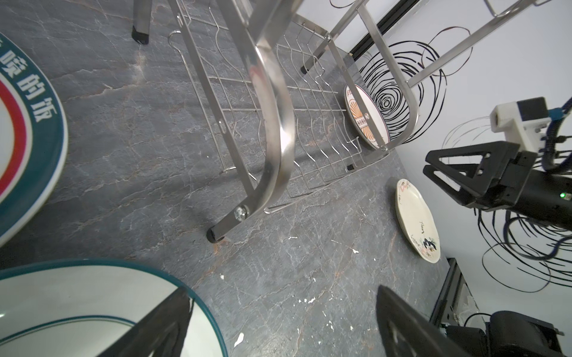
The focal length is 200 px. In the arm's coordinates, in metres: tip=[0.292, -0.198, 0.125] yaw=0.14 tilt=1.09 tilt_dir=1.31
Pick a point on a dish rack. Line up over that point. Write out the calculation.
Dish rack: pixel (273, 82)
Spot straight below the gripper: (201, 297)
Offset right in the image ≈ -0.029 m (measured parallel to the ground, though from here the point appears right of the landing spot)
Offset up in the image ≈ 0.085 m
Image right, in the arm's axes = (cos(yaw), sin(yaw)) = (cos(0.14), sin(0.14)) = (0.990, 0.140)
Image up, in the arm's axes = (-sin(yaw), cos(yaw)) = (-0.140, 0.990)
Move = offset right × image right + offset up × image up = -0.029 × (0.990, 0.140) + 0.085 × (-0.140, 0.990) = (-0.041, 0.080) m
Target = tip + move = (0.292, -0.198) + (-0.041, 0.080) = (0.251, -0.118) m
Length of the move = √((-0.041)² + 0.080²) = 0.090 m
Lined up before the move (within 0.02 m)? 0.090 ≥ 0.02, so no
